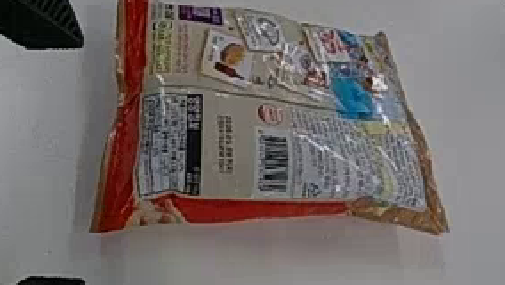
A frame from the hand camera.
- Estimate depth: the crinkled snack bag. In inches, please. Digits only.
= 8.8
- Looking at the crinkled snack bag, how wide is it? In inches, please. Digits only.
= 7.7
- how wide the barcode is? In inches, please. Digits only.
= 0.7
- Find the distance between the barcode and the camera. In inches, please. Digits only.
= 8.5
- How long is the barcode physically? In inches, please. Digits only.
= 1.3
